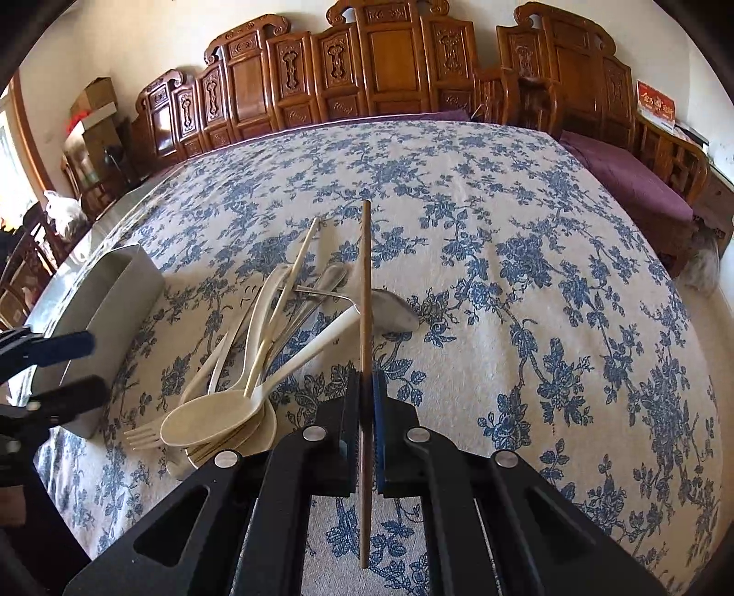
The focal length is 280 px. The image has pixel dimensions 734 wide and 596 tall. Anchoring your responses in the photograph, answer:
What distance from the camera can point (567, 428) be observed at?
118mm

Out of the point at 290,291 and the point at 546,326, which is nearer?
the point at 546,326

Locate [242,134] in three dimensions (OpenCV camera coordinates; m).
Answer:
(-0.625, -0.890, 1.137)

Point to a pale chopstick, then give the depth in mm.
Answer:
(294, 275), 216 mm

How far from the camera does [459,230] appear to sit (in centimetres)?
23.5

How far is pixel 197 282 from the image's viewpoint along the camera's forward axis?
246 millimetres

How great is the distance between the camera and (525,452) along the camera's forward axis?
4.58 inches

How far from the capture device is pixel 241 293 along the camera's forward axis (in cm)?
22.3

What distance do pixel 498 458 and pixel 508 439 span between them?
72mm

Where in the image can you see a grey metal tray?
(115,294)

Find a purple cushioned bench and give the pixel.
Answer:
[633, 184]

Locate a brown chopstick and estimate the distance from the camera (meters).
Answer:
(366, 275), 0.152 meters

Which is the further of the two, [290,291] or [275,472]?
[290,291]

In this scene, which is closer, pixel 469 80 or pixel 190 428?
pixel 190 428

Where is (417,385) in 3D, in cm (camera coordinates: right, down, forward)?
(2.9, 4.2, 15.3)

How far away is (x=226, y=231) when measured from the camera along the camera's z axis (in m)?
0.298

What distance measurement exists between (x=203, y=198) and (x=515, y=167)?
488 mm

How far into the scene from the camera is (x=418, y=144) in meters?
0.391

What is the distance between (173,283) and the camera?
0.835ft

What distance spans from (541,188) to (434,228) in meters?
0.172

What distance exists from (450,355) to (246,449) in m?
0.126
